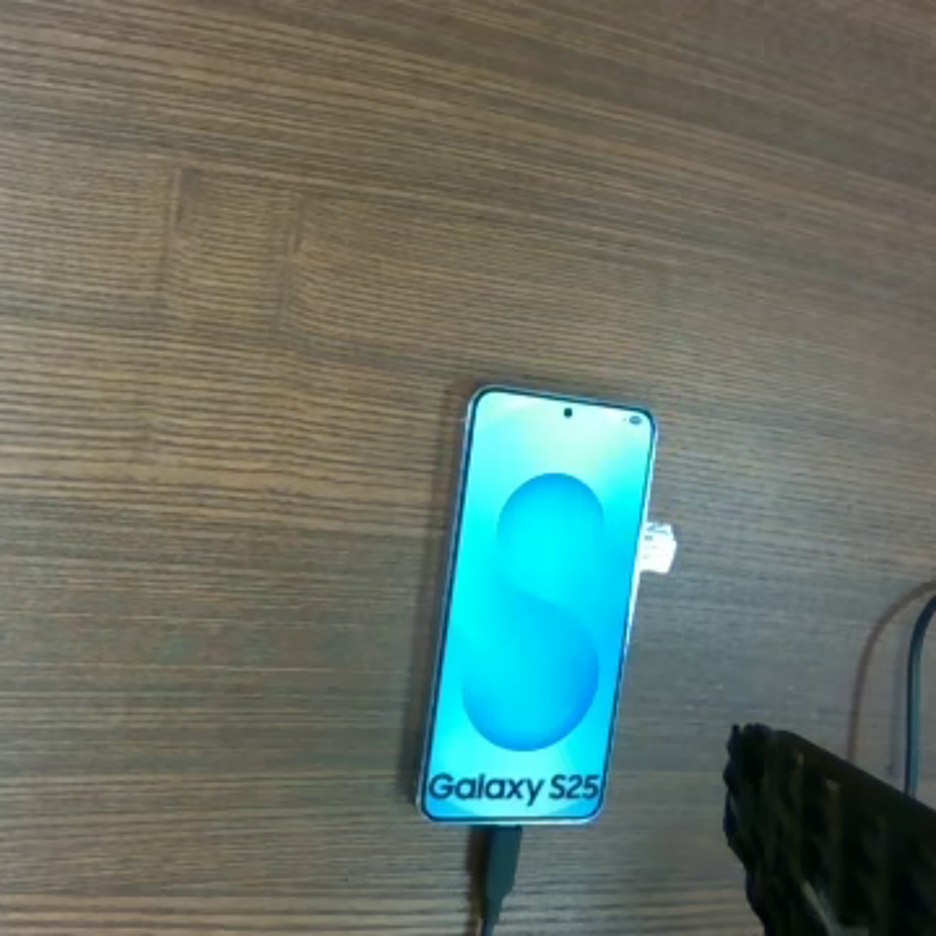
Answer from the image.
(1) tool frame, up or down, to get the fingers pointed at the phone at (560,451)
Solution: down
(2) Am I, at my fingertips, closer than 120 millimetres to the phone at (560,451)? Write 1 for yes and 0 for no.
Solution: 0
